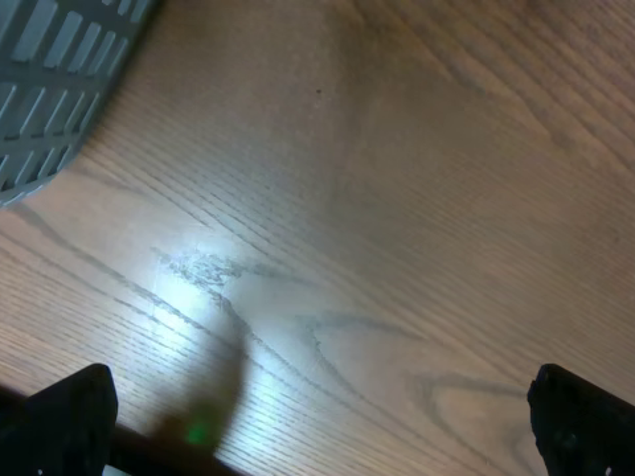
| end effector approach distance the grey basket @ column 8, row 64 (metres) | 0.100 |
| Up/down to aim the gripper at the grey basket (camera frame) | up |
| L/R of the grey basket w.r.t. gripper | left |
